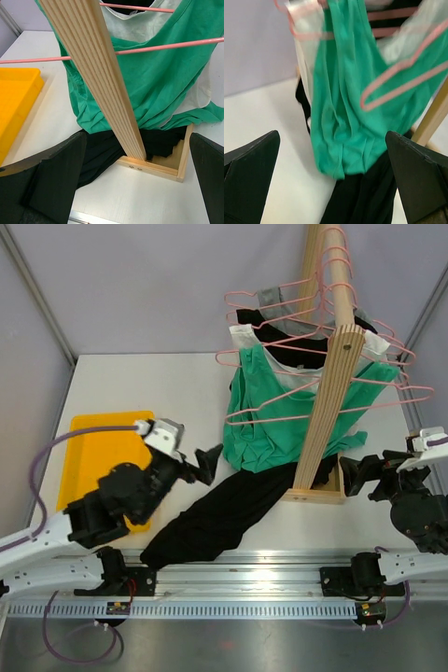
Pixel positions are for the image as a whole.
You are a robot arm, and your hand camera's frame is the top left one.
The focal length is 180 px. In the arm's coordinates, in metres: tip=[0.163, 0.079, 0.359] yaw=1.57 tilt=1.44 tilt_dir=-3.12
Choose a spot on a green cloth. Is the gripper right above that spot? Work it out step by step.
Green cloth: at (165, 79)
Going straight down, the gripper lands at: (160, 198)
Offset right in the image ≈ 0.033 m
Offset up in the image ≈ 0.162 m
Image right, in the arm's axes = (cos(yaw), sin(yaw)) = (cos(1.57), sin(1.57)) = (0.001, 1.000)
Image up, in the arm's axes = (-sin(yaw), cos(yaw)) = (-1.000, 0.001)
Move = offset right × image right + offset up × image up = 0.033 × (0.001, 1.000) + 0.162 × (-1.000, 0.001) = (-0.162, 0.033) m
Target = tip + move = (0.163, 0.079) + (-0.162, 0.033) = (0.001, 0.112) m
Length of the move = √((-0.162)² + 0.033²) = 0.165 m
Lined up (within 0.02 m)? 0.165 ≥ 0.02, so no
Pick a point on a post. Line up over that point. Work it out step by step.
Post: at (100, 79)
Going straight down, the gripper lands at: (160, 198)
Offset right in the image ≈ -0.045 m
Offset up in the image ≈ 0.082 m
Image right, in the arm's axes = (cos(yaw), sin(yaw)) = (cos(1.57), sin(1.57)) = (0.001, 1.000)
Image up, in the arm's axes = (-sin(yaw), cos(yaw)) = (-1.000, 0.001)
Move = offset right × image right + offset up × image up = -0.045 × (0.001, 1.000) + 0.082 × (-1.000, 0.001) = (-0.082, -0.045) m
Target = tip + move = (0.163, 0.079) + (-0.082, -0.045) = (0.081, 0.034) m
Length of the move = √((-0.082)² + (-0.045)²) = 0.094 m
Already lined up (within 0.02 m)? 0.094 ≥ 0.02, so no
